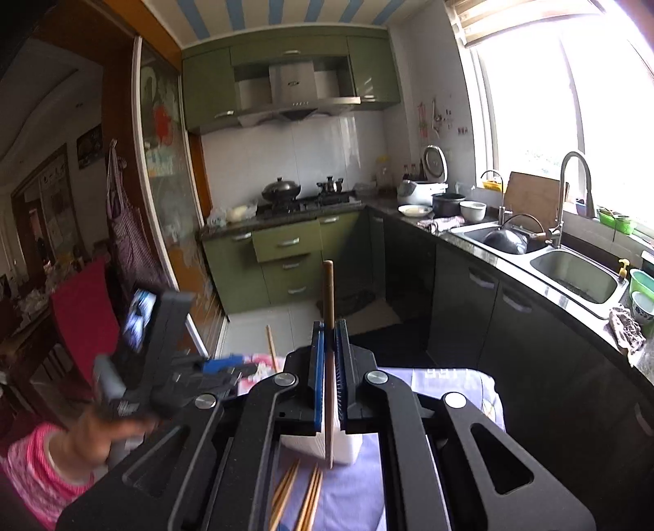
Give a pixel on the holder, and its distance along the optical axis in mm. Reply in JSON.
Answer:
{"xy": [348, 447], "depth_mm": 293}

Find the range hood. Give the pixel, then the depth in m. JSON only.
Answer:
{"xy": [292, 90], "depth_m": 1.655}

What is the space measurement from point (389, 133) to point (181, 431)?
255.4 centimetres

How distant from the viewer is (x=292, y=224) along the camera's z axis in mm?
1753

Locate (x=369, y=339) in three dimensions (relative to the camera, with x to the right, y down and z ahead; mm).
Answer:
(306, 483, 1674)

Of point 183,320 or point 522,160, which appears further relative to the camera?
point 522,160

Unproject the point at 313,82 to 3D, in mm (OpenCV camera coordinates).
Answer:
(-95, -1545, 1658)

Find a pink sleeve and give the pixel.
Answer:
(37, 478)

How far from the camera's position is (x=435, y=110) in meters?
1.496

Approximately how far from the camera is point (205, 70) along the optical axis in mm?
1361

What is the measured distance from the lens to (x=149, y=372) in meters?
0.141

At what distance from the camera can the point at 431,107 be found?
1.519 meters

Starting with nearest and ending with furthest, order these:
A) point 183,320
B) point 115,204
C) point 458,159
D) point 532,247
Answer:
point 183,320 < point 532,247 < point 115,204 < point 458,159

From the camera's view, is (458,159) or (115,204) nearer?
(115,204)

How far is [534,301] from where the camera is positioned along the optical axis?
544 millimetres

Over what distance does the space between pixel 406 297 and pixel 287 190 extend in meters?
1.203

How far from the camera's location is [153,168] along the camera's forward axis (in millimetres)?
1118

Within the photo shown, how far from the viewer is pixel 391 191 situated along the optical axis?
2.266m

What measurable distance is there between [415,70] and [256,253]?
1.975m

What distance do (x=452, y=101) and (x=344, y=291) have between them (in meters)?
1.765
